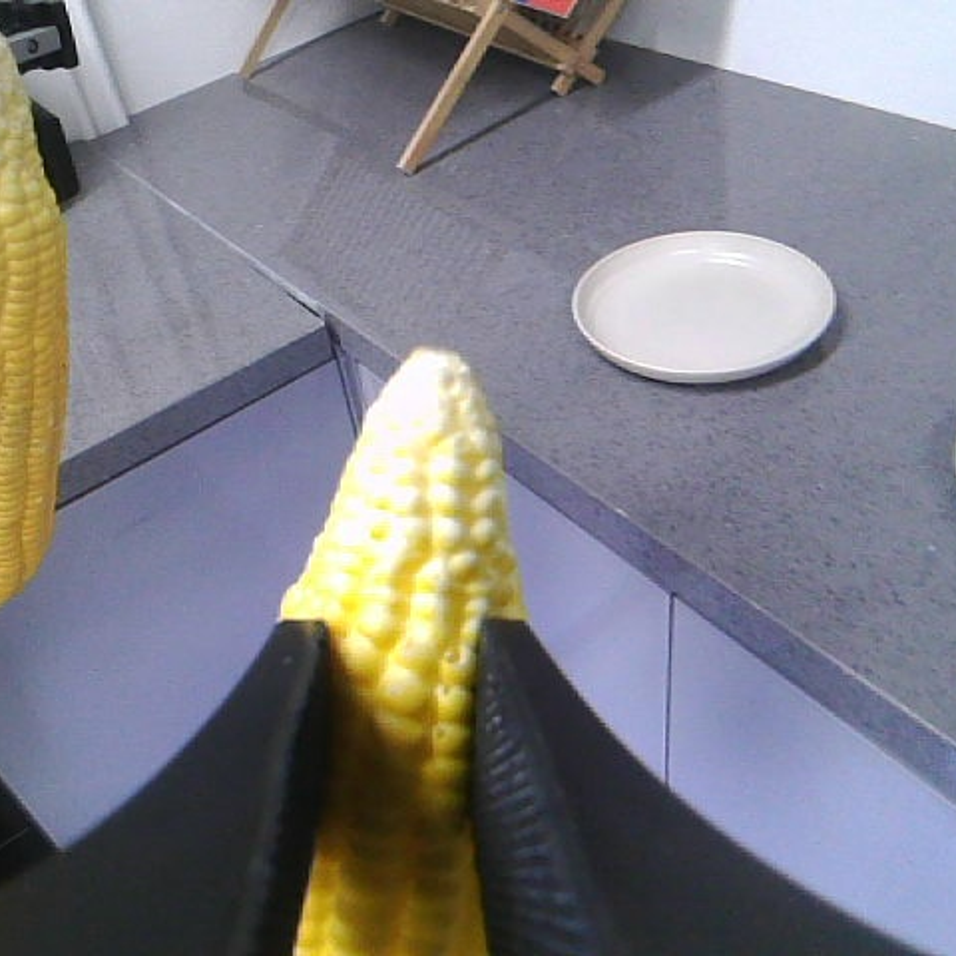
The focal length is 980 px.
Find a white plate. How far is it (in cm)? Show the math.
Pixel: (706, 303)
Opposite edges: (572, 308), (837, 308)
Span in the image = 837 - 572 = 265 px
True span: about 20.4 cm
Depth = focal length * true span / span in the image = 980 * 20.4 / 265 = 75.4 cm
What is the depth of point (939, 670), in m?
0.547
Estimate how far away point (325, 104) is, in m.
1.309
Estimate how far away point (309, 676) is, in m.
0.097
